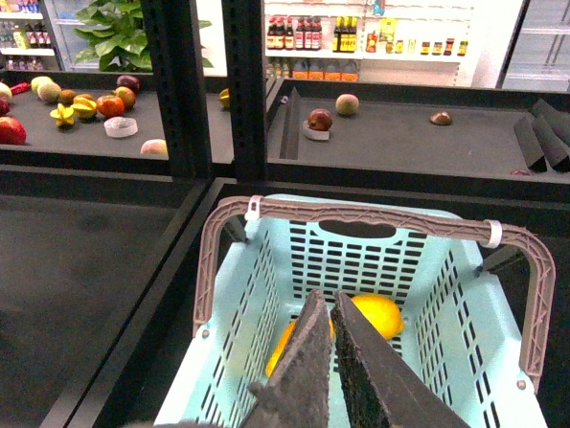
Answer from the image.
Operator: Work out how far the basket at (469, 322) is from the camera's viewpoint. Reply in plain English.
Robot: It's roughly 395 millimeters from the lens.
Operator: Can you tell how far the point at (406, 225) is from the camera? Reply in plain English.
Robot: I'd say 302 millimeters.
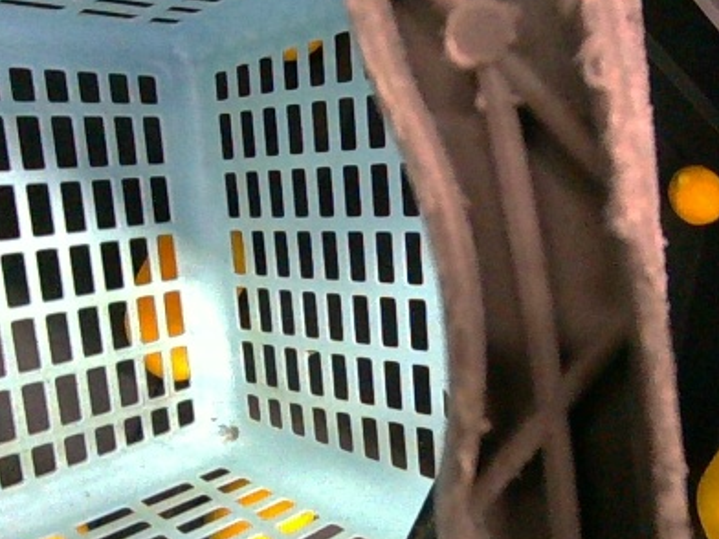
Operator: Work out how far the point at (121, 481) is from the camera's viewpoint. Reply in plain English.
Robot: It's roughly 318 millimeters from the lens.
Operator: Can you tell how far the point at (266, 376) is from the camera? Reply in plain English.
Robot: I'd say 334 millimeters.
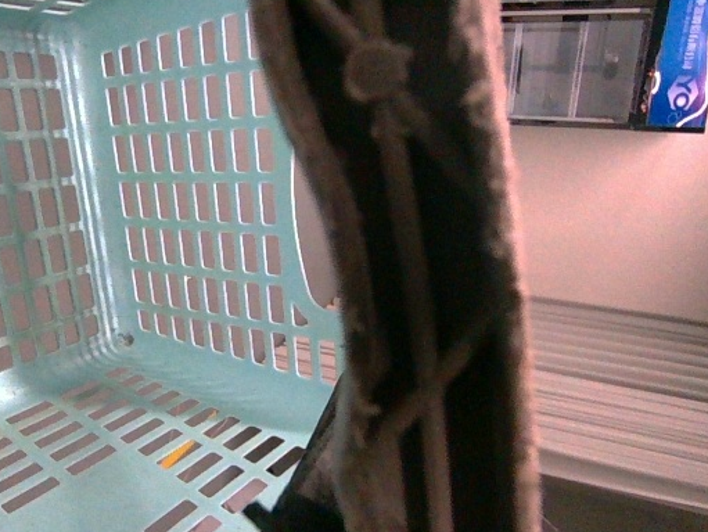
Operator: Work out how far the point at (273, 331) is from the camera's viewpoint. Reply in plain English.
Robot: It's roughly 292 millimeters from the lens.
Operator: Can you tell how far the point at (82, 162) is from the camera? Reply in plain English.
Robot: I'd say 306 millimeters.
